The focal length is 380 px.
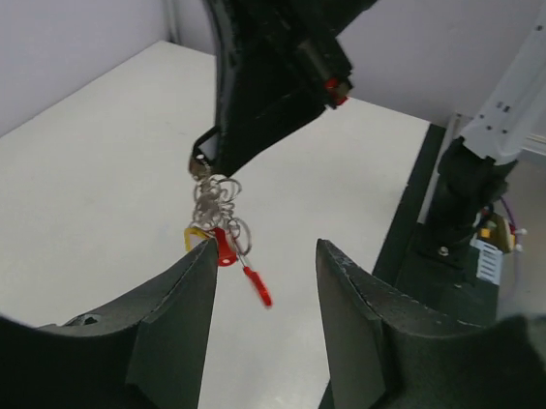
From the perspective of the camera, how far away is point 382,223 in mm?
596

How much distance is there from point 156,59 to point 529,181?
2.726ft

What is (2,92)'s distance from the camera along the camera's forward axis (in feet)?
2.23

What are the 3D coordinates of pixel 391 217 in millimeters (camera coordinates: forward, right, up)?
(606, 188, -20)

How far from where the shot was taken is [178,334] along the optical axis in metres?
0.09

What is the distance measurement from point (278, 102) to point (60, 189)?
1.693 ft

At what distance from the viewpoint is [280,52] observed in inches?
8.08

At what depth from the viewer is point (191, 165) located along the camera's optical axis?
25.0 cm

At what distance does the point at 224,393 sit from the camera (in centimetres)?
42.0

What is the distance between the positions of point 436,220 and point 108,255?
0.48 meters

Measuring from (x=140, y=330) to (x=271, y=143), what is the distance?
0.20m

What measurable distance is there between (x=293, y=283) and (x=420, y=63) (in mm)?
545

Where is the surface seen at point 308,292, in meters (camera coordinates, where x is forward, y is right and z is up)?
(0.509, 0.047, -0.118)

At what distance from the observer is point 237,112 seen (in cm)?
22.8

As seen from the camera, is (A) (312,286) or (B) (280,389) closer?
(B) (280,389)

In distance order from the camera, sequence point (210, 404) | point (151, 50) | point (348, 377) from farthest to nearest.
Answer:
1. point (151, 50)
2. point (210, 404)
3. point (348, 377)

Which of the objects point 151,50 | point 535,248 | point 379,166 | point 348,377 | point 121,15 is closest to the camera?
point 348,377

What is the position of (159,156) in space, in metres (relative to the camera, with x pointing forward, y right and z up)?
(0.674, -0.203, 0.086)

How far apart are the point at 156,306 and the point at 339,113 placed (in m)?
0.75

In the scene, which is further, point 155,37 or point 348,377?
point 155,37

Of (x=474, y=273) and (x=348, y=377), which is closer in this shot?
(x=348, y=377)

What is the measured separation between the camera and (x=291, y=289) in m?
0.51

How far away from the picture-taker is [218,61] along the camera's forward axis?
0.22m
